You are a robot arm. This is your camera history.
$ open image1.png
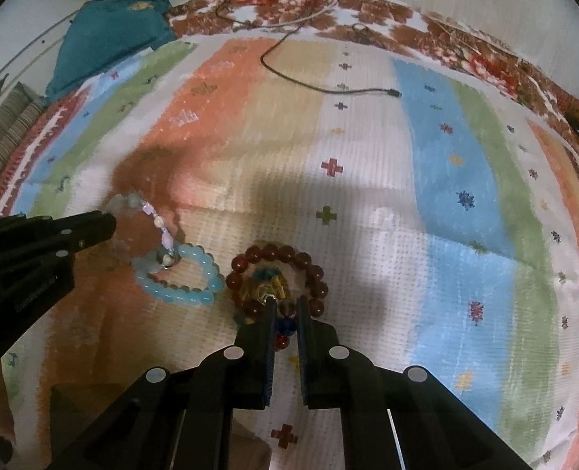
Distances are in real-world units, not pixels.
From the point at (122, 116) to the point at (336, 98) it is 31.0 centimetres.
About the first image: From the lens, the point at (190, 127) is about 26.1 centimetres away.
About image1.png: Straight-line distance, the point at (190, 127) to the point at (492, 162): 38.5 centimetres.
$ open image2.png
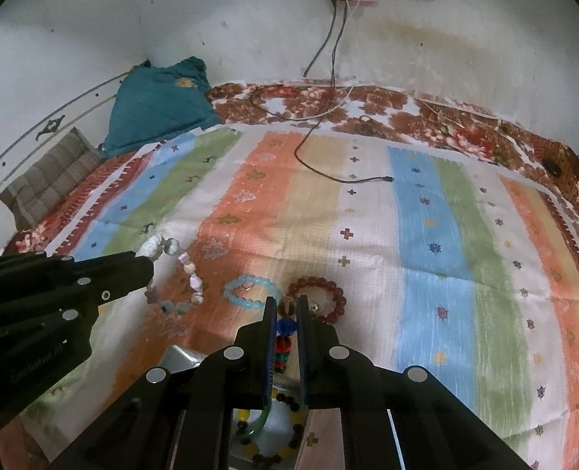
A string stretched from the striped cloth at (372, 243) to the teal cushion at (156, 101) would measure 82.3 centimetres.
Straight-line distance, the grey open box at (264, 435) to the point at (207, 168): 50.8 centimetres.
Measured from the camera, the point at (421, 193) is 44.1 centimetres away.
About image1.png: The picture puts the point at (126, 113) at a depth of 28.8 centimetres.
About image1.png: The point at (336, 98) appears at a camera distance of 28.1 centimetres.
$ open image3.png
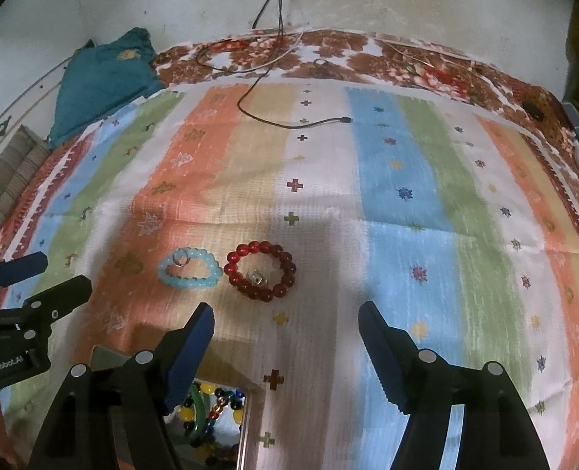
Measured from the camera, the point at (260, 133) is 38.7 centimetres away.
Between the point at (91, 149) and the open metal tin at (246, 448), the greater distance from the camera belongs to the point at (91, 149).
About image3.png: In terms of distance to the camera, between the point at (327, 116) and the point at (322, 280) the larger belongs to the point at (327, 116).
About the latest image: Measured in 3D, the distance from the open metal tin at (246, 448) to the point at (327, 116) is 47.5 centimetres.
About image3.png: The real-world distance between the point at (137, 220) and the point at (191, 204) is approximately 8.4 centimetres.
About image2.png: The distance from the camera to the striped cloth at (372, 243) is 35.8 centimetres.
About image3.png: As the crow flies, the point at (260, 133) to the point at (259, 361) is 33.6 centimetres.
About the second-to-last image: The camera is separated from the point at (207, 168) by 52.6 centimetres.
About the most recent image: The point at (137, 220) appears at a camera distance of 30.0 centimetres.
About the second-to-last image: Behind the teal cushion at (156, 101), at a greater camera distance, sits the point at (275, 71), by 16.1 centimetres.
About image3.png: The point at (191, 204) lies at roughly 30.9 centimetres from the camera.
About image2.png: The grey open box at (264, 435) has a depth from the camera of 18.9 centimetres.
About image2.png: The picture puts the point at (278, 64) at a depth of 82.4 centimetres.
